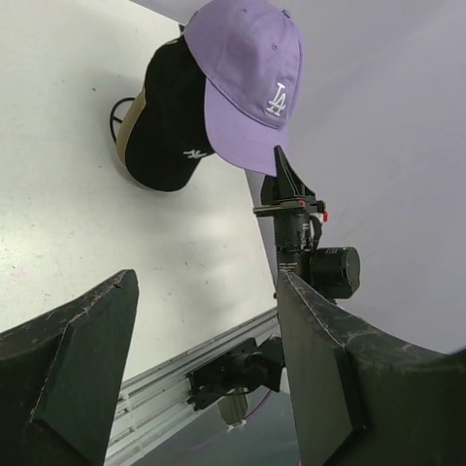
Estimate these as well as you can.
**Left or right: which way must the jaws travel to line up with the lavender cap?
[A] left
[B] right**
[B] right

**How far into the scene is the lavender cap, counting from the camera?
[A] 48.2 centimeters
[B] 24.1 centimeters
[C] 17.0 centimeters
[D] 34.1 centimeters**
[A] 48.2 centimeters

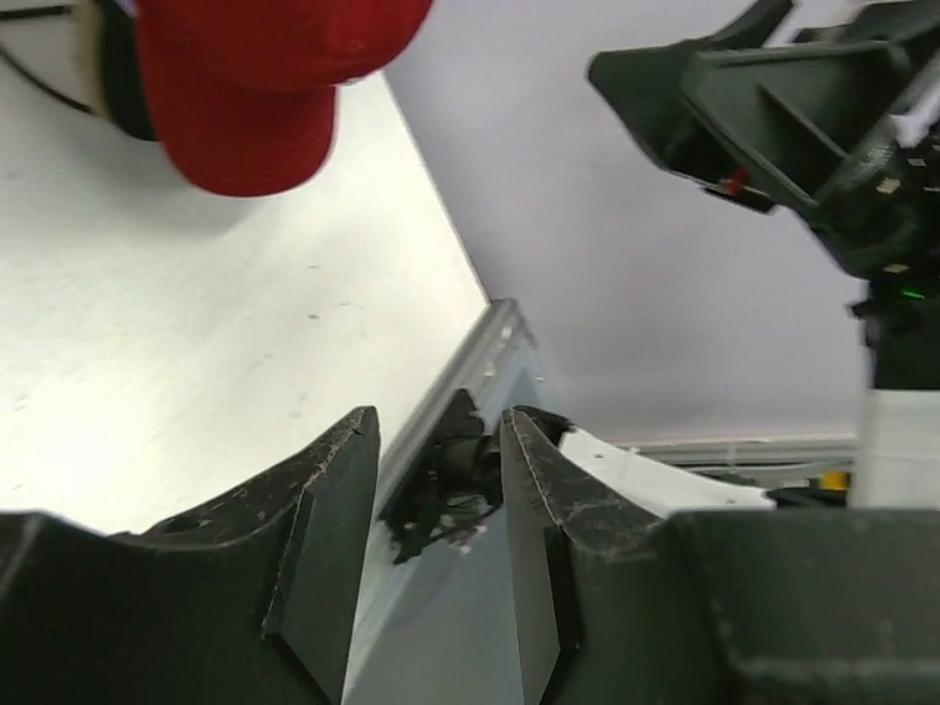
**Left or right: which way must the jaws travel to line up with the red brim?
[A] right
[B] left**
[B] left

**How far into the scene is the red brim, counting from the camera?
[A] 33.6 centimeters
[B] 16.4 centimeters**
[A] 33.6 centimeters

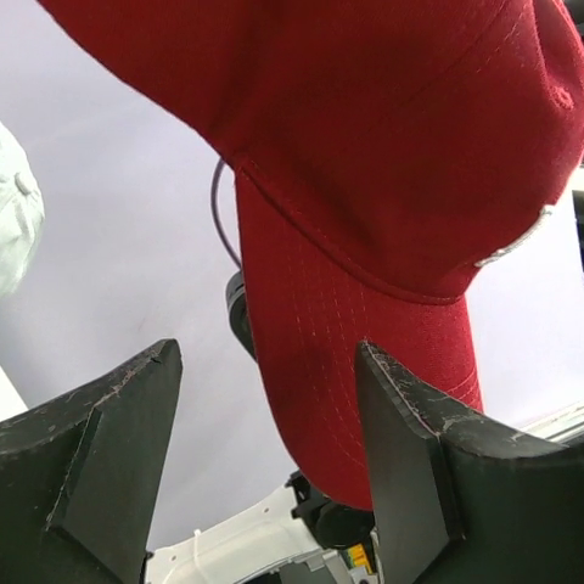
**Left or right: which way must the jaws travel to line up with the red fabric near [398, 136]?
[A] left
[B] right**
[B] right

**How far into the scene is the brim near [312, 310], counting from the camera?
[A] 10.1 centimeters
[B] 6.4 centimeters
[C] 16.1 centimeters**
[C] 16.1 centimeters

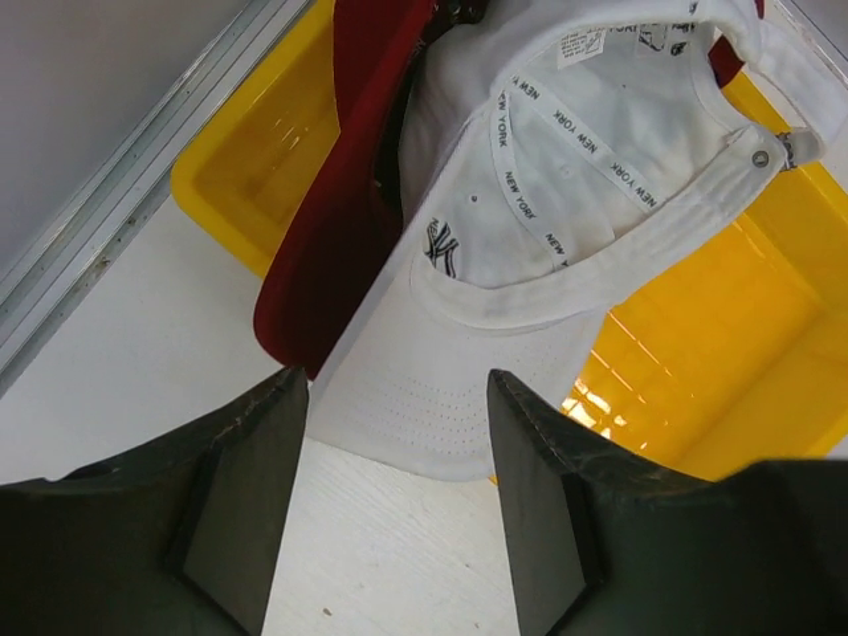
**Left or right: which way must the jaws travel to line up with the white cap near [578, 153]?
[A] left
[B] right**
[B] right

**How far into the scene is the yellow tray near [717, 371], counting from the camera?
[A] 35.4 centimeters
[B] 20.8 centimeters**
[A] 35.4 centimeters

